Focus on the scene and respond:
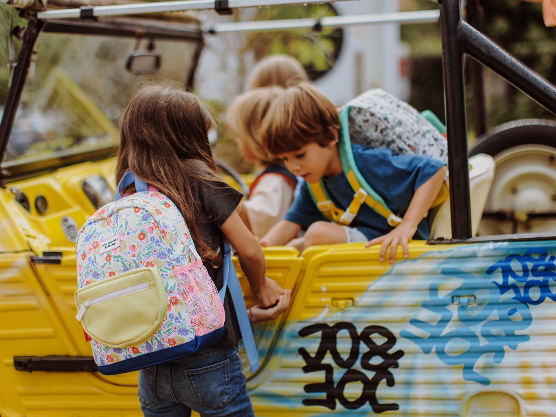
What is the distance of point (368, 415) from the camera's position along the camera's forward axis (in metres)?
1.77

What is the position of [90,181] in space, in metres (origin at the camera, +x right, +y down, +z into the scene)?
(-0.92, -0.13, 2.70)

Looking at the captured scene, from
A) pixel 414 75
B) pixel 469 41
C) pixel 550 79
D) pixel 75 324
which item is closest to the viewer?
pixel 469 41

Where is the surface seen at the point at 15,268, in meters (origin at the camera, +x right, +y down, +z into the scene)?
(-0.91, 0.21, 1.91)

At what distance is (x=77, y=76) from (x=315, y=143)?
2.80 m

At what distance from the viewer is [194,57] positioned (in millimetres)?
3359

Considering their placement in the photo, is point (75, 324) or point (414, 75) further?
point (414, 75)

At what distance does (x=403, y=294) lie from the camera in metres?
1.73

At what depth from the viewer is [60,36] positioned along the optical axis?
3.39 meters

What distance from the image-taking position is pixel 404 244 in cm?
173

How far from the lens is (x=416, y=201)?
1.87m

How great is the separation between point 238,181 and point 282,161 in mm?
674

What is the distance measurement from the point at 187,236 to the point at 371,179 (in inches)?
32.1

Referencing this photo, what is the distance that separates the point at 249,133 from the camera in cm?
267

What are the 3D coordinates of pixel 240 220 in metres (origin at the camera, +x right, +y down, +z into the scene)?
(-0.11, 0.03, 1.60)

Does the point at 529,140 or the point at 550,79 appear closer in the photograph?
the point at 529,140

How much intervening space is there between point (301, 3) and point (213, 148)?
0.86m

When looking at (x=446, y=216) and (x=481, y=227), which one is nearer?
(x=446, y=216)

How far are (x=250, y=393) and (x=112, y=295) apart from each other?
70 cm

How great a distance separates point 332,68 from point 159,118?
7944 mm

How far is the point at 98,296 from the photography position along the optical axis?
1.41 m

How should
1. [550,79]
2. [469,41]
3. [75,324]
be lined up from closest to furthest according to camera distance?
[469,41]
[75,324]
[550,79]

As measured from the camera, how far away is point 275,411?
1.85m
